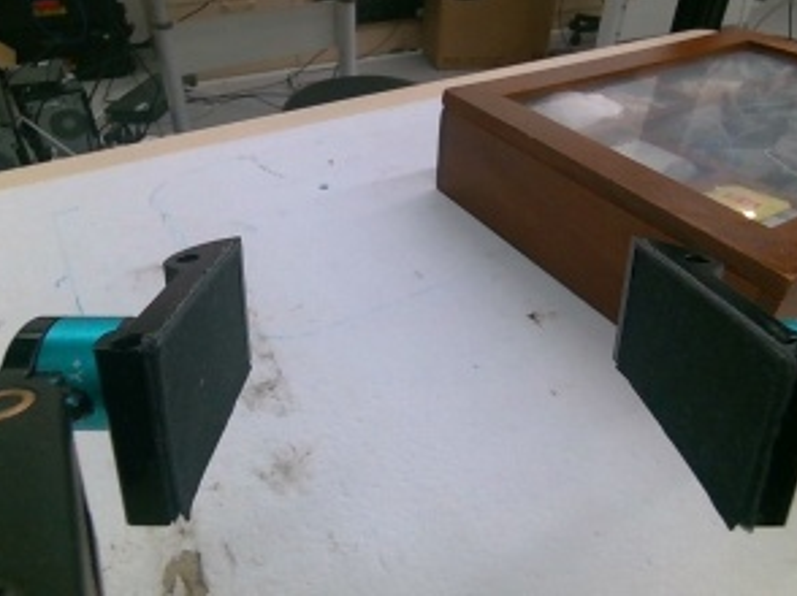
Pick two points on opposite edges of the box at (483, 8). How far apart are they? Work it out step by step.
True size ~ 59.6 cm
Endpoints: (426, 8), (554, 8)
Size in the image = 554 - 426 = 128 px
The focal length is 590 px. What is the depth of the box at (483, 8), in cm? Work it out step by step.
Depth = focal length * true size / size in the image = 590 * 59.6 / 128 = 274.7 cm
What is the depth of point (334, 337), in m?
0.245
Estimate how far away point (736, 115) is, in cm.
31.4
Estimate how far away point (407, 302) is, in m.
0.264
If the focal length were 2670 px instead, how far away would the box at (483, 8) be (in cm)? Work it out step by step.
Depth = focal length * true size / size in the image = 2670 * 59.6 / 128 = 1243.2 cm
